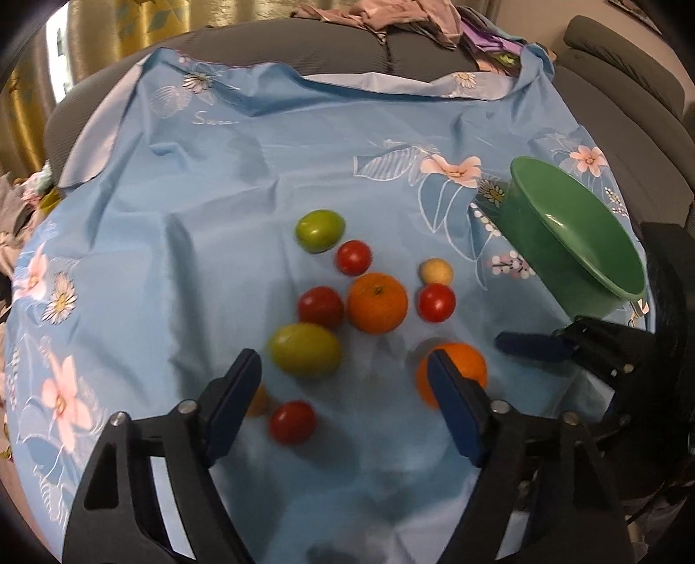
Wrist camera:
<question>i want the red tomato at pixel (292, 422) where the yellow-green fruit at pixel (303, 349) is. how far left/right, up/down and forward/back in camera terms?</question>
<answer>right: 0.006 m, up: 0.039 m and forward: 0.016 m</answer>
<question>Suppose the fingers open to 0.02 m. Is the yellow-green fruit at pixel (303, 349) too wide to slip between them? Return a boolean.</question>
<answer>true</answer>
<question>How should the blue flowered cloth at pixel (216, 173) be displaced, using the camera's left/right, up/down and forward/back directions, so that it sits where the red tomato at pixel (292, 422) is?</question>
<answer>right: 0.100 m, down: 0.186 m and back: 0.096 m</answer>
